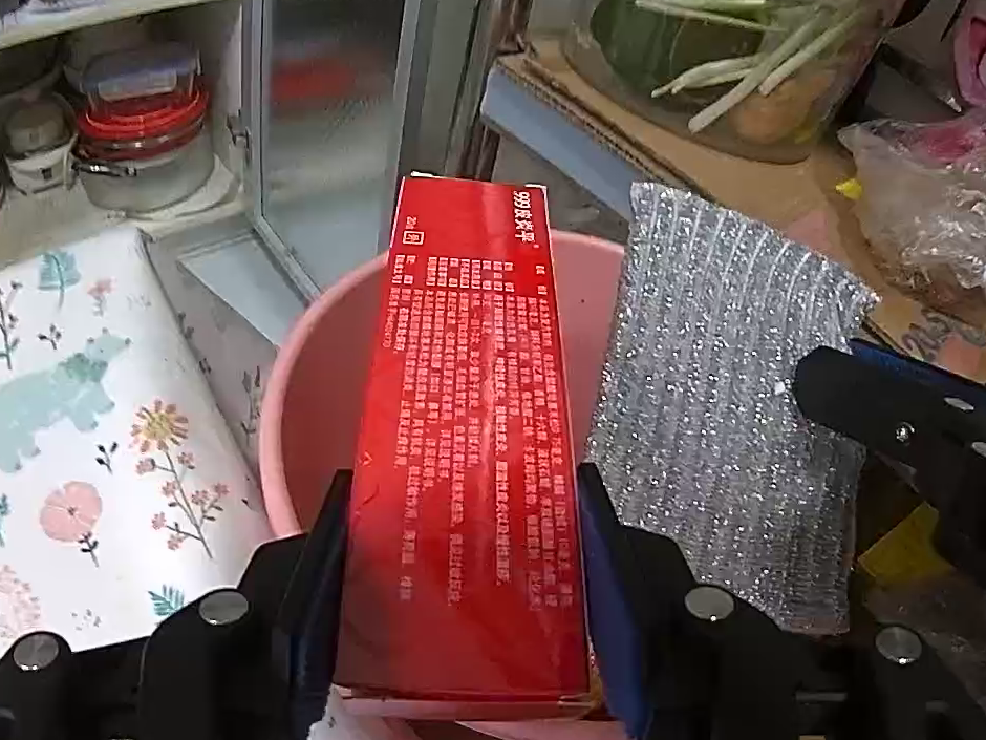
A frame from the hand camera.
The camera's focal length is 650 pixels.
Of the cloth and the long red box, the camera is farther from the cloth.
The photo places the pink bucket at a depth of 22.7 centimeters.
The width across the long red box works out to 4.1 centimeters.
